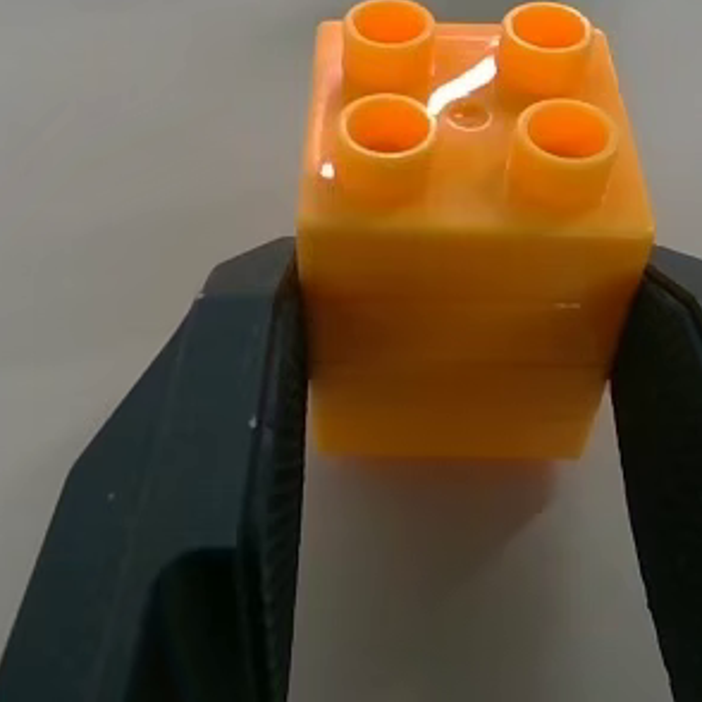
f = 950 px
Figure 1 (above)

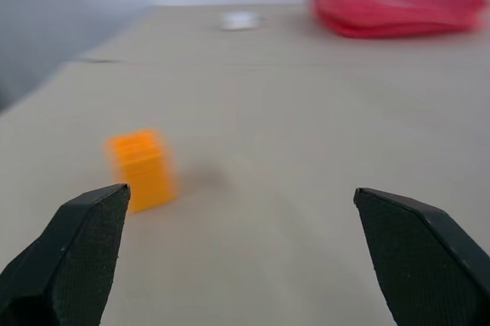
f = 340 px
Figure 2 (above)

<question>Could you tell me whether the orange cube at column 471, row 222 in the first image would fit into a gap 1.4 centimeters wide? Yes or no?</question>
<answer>No.</answer>
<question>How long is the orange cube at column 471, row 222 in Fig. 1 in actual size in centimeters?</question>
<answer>Tip to tip, the orange cube at column 471, row 222 in Fig. 1 measures about 4.7 centimeters.</answer>
